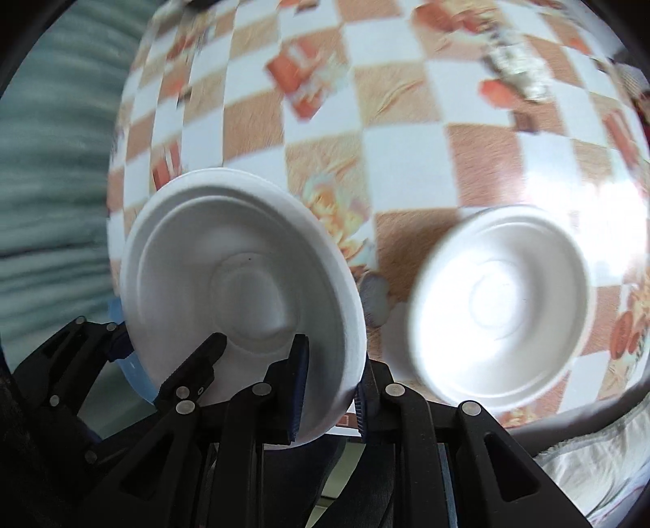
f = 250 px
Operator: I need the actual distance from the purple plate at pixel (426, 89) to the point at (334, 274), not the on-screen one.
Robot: not in the image
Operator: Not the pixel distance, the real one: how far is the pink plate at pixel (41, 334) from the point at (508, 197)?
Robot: no pink plate visible
Operator: What is the direct line distance between the point at (364, 405) and the point at (456, 151)?
Robot: 14.1 cm
Operator: Where in the image can you see a plate?
Robot: (228, 268)
Operator: How far does the camera sit from the table at pixel (406, 154)?
Robot: 13.0 cm
